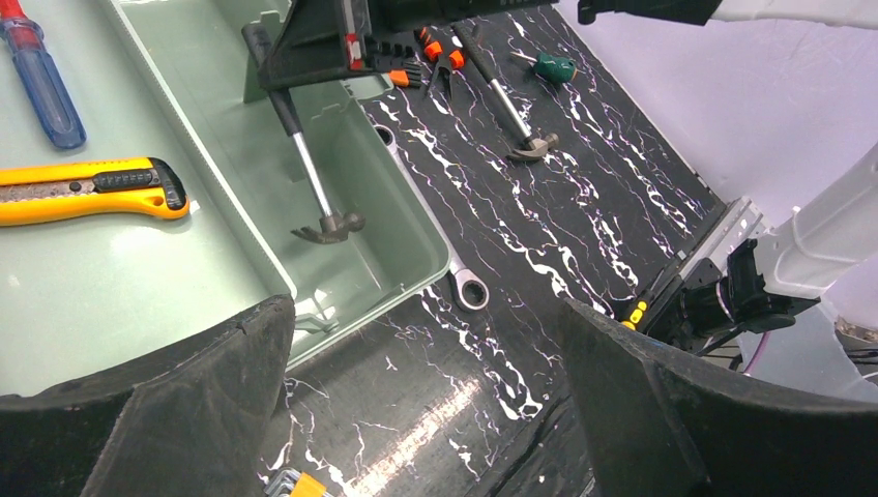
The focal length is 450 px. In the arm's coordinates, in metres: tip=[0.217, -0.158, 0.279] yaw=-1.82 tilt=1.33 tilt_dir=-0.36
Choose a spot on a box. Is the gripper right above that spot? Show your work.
Box: at (409, 243)
Going straight down, the gripper lands at: (301, 398)
Gap right in the picture ≈ 0.063 m
Gap up in the picture ≈ 0.120 m
Picture right, in the arm's axes = (cos(yaw), sin(yaw)) = (cos(-1.82), sin(-1.82)) = (-0.247, -0.969)
Picture up, in the arm's axes = (-sin(yaw), cos(yaw)) = (0.969, -0.247)
Move = gap right × picture right + gap up × picture up = 0.063 × (-0.247, -0.969) + 0.120 × (0.969, -0.247) = (0.101, -0.091) m
Target = tip + move = (0.217, -0.158) + (0.101, -0.091) = (0.318, -0.249) m
Distance to move = √(0.101² + (-0.091)²) = 0.136 m
Lined up (within 0.02 m)? 0.136 ≥ 0.02, so no
